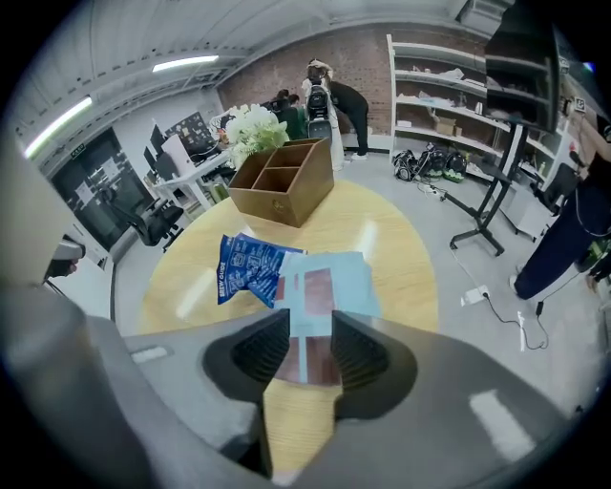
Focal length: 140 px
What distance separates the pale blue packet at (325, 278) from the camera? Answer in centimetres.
15.9 cm

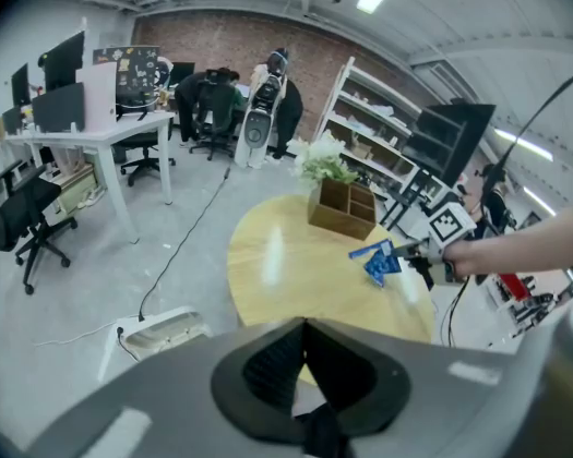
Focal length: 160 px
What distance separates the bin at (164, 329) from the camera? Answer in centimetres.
30.4 cm

